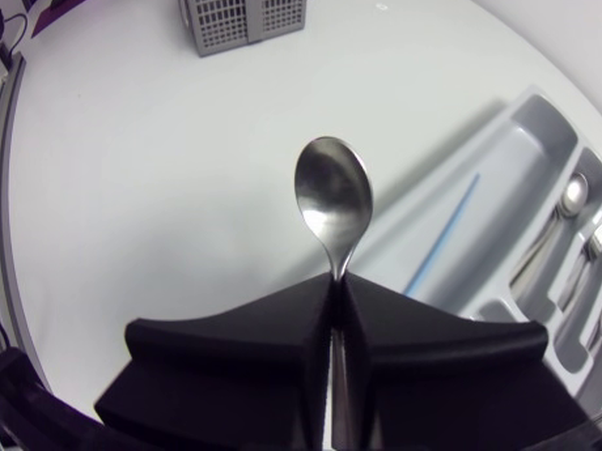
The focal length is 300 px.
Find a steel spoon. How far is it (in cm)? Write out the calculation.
Location: (330, 207)
Opposite edges: (309, 143), (358, 243)
Size in the image = √((358 − 309)² + (243 − 143)²) = 111 px
True size ≈ 3.8 cm
Distance from the camera = focal length × true size ÷ size in the image = 300 × 3.8 ÷ 111 = 10.3 cm
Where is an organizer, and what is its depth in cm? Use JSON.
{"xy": [530, 137], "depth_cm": 31.1}
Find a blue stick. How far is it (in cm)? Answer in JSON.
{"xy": [446, 232], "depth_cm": 24.1}
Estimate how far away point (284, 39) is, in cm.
33.2
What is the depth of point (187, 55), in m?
0.305
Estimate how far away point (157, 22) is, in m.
0.338
